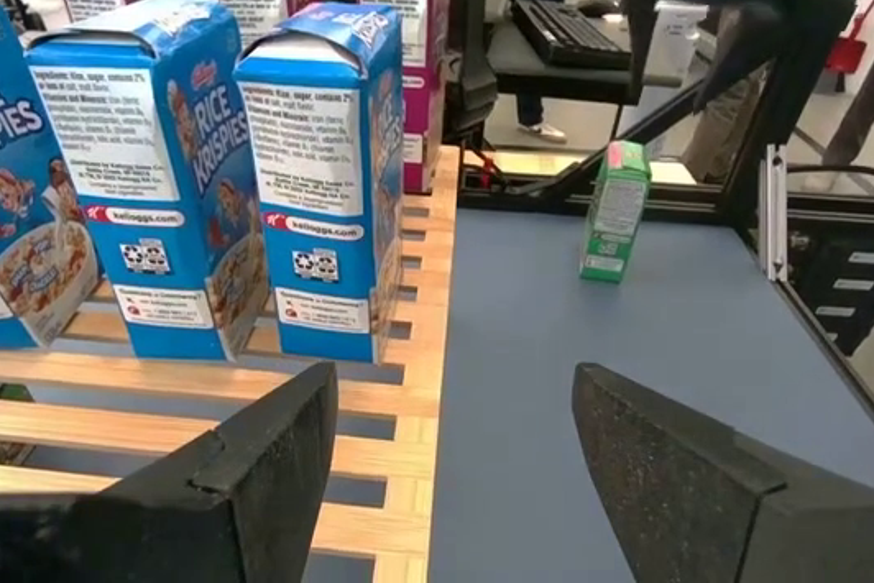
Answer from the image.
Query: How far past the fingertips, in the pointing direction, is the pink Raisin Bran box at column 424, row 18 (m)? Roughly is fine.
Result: 0.21
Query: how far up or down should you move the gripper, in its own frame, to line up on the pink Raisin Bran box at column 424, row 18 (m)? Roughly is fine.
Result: 0.10 up
